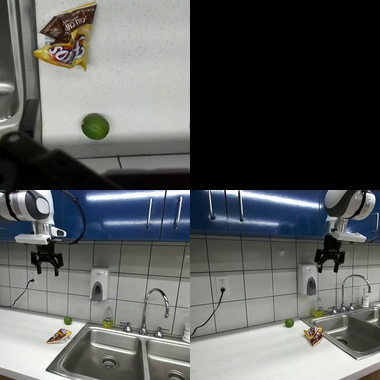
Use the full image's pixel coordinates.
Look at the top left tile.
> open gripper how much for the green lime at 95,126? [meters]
roughly 0.067 meters
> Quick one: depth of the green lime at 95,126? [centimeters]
That's 64.3 centimeters.
